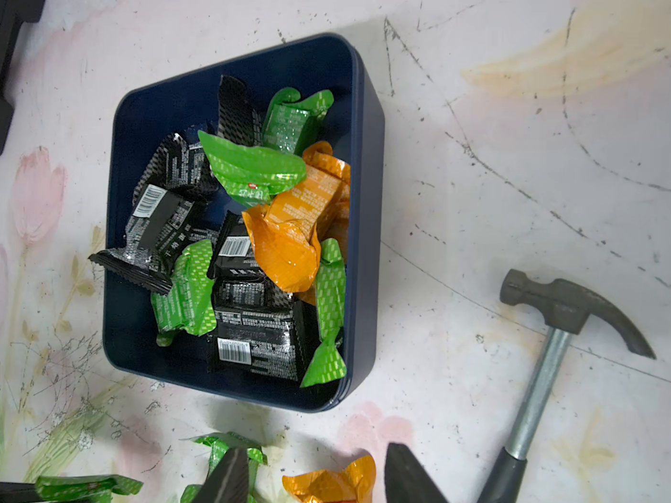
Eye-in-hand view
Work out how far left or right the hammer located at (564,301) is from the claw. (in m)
0.12 to the right

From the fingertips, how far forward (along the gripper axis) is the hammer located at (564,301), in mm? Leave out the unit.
76

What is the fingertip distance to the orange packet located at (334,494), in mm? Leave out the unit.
123

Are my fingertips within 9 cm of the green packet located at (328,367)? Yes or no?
yes

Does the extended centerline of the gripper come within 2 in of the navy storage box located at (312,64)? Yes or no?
no

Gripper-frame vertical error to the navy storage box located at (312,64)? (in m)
0.11 up

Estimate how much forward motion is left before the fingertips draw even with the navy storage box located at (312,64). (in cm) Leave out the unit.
16

